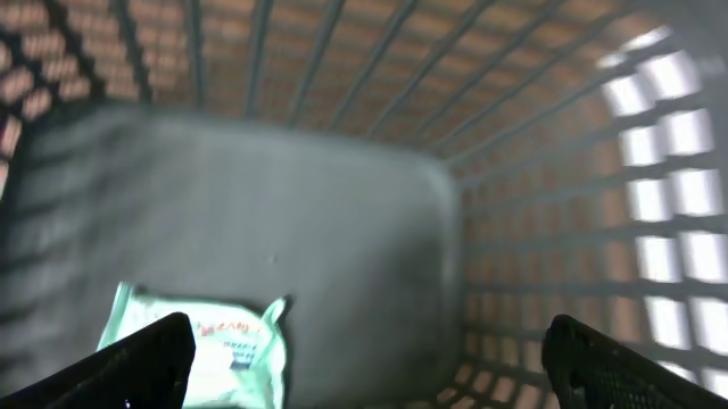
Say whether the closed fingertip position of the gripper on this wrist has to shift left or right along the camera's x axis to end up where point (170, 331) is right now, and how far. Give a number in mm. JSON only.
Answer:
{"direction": "left", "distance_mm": 45}

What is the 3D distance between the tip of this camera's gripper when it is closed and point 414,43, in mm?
188

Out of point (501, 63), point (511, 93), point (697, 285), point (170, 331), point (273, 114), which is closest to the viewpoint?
point (170, 331)

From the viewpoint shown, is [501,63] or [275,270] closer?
[501,63]

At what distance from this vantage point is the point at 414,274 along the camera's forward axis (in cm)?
34.8

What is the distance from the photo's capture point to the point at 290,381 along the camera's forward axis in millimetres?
287

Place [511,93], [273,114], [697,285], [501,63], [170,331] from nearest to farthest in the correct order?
1. [170,331]
2. [697,285]
3. [501,63]
4. [511,93]
5. [273,114]

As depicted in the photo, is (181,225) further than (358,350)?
No

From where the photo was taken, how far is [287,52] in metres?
0.234

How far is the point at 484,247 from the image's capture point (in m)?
0.338

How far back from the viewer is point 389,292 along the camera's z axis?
335mm

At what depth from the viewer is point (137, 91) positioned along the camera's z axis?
10.86 inches

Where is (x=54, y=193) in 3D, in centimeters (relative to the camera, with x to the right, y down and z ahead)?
(-22.2, -0.8, 25.9)

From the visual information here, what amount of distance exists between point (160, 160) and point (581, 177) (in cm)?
31.7

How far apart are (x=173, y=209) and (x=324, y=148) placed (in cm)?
13.7

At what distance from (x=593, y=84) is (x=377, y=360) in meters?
0.266

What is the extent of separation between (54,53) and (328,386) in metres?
0.298

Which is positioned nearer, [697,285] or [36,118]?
[697,285]

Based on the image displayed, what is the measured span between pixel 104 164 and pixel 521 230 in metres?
0.330

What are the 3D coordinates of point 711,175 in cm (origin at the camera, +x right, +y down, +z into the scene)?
(18.5, -1.6, 19.6)

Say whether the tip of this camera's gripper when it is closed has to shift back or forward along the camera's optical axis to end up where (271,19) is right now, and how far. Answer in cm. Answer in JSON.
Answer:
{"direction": "forward", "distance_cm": 11.2}

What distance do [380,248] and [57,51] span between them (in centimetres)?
27.0

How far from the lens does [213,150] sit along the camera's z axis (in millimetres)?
307

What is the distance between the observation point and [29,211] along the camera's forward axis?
0.250 metres

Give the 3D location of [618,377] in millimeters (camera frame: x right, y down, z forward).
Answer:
(46, 32, 67)

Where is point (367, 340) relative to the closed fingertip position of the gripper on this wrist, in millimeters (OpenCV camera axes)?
(2, 83, 224)

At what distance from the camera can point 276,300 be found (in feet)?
0.969
